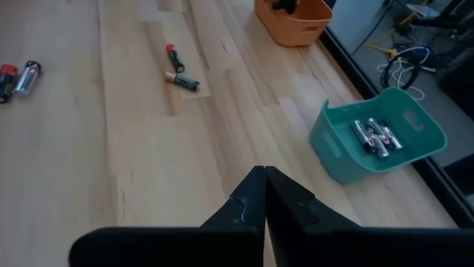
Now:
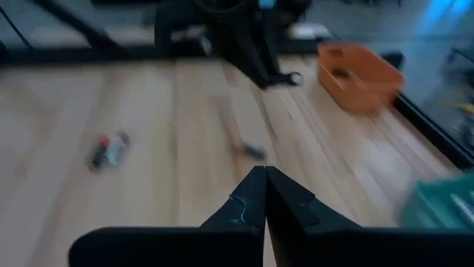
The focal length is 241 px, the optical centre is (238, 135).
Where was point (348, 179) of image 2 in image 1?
[273, 107]
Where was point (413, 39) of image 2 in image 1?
out of view
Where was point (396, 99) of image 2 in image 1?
[324, 34]
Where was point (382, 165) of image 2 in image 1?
[304, 94]
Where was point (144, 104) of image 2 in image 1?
[58, 29]
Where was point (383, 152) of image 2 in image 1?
[306, 83]
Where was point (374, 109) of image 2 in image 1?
[304, 43]
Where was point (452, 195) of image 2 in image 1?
[353, 118]
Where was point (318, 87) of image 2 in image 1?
[254, 18]
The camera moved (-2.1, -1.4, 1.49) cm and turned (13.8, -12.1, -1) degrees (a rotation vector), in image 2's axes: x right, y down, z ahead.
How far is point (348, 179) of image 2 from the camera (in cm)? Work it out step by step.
Same point in image 1: (273, 107)
Lens distortion: small
Corrected for the turn = (273, 107) rotated by (-13.8, 12.1, 1) degrees = (328, 167)
Parallax in x = 328 − 348 = -20 px
Pixels from centre = 328 − 238 = 90 px
Depth = (focal length × move right − pixels from centre × move ahead) / parallax = (241 × (-2.1) − 90 × 1.49) / (-20) = (-506.1 − 134.1) / (-20) = -640.2 / (-20) = 32.0 cm
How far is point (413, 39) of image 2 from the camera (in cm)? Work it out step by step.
Same point in image 1: out of view, so can't triangulate
Depth ≈ 292.6 cm
